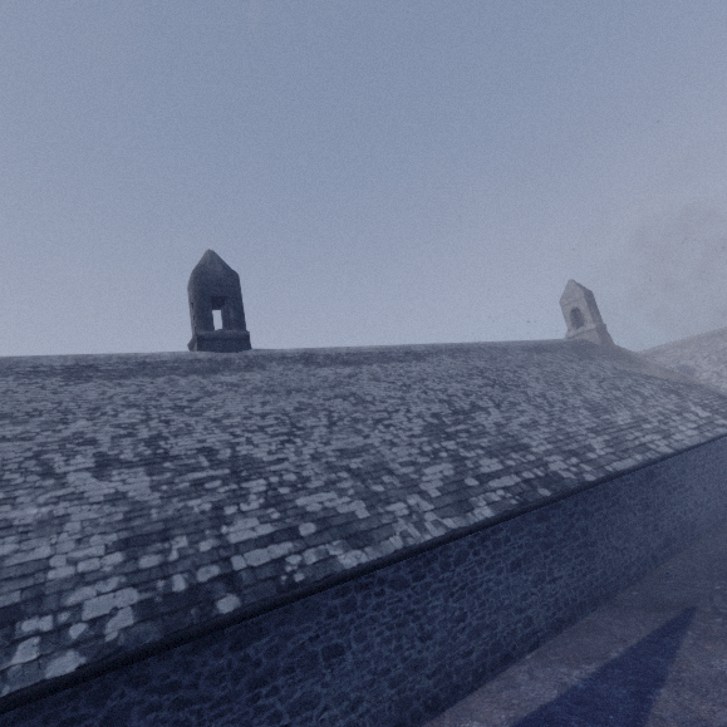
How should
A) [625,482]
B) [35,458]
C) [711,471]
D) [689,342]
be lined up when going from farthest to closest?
[689,342]
[711,471]
[625,482]
[35,458]

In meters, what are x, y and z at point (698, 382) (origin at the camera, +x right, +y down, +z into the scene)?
(17.90, 1.07, 21.80)

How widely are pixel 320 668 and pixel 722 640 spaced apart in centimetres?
786

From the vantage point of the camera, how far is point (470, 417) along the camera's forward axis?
43.3 ft

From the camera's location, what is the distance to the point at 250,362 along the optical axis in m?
13.8

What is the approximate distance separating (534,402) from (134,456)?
13168mm

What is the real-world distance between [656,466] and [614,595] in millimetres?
4990

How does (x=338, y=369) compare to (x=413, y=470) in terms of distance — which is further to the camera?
(x=338, y=369)

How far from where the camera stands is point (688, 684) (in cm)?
692

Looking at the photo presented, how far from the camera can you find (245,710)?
5.84m

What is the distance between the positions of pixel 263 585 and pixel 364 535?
216 cm

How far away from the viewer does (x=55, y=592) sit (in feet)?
18.7

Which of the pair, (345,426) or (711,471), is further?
(711,471)

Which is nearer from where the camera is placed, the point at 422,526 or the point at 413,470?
the point at 422,526

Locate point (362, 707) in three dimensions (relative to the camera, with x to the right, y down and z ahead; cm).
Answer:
(-3, 577, 667)

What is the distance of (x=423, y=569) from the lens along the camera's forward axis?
7.99 m

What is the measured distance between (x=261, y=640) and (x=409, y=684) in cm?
299

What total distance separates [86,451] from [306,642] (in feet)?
19.3

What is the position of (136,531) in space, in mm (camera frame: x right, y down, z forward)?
(-3916, 2916, 6822)

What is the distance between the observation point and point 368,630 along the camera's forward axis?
7.08 meters

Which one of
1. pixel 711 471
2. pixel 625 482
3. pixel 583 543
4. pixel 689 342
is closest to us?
pixel 583 543

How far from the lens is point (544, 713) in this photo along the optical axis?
6.85m

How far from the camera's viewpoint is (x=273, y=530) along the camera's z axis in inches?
294
